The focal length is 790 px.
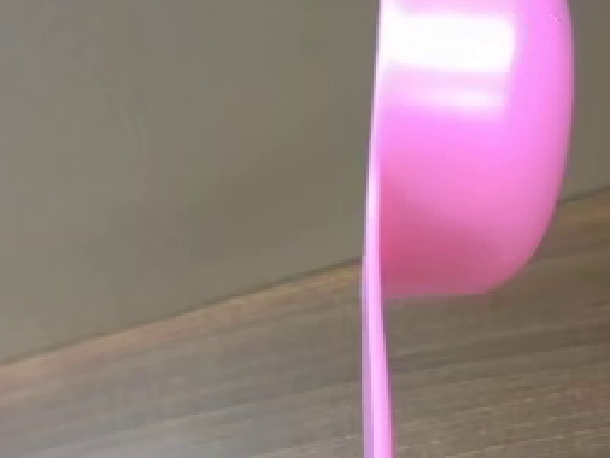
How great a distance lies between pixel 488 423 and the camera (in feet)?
1.516

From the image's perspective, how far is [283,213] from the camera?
0.551m

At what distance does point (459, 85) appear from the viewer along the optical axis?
0.398 ft

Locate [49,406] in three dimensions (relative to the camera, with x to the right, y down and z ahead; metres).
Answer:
(-0.202, 0.143, 0.650)

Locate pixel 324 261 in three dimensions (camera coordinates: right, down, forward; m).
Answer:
(0.017, 0.025, 0.591)

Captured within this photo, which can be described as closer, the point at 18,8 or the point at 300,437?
the point at 18,8

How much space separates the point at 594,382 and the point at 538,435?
46 mm

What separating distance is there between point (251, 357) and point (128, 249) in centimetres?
11.8

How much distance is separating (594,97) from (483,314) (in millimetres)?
156

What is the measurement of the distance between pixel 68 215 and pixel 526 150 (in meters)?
0.475

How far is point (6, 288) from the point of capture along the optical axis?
622 millimetres

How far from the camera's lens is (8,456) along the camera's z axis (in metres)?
0.638

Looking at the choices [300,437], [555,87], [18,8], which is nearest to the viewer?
[555,87]

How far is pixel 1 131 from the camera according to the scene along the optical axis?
0.498m

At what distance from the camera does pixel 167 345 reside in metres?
0.628

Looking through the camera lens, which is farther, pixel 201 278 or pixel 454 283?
pixel 201 278

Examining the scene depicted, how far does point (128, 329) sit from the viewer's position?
660mm

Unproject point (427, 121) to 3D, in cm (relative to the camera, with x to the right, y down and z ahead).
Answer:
(1.9, -1.7, 12.1)

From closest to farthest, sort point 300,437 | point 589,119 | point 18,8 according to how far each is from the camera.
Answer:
point 18,8 < point 589,119 < point 300,437

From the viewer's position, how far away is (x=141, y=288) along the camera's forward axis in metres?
0.619

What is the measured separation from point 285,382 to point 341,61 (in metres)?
0.230

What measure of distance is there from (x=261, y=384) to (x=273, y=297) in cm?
7.3

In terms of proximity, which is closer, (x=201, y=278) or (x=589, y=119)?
(x=589, y=119)
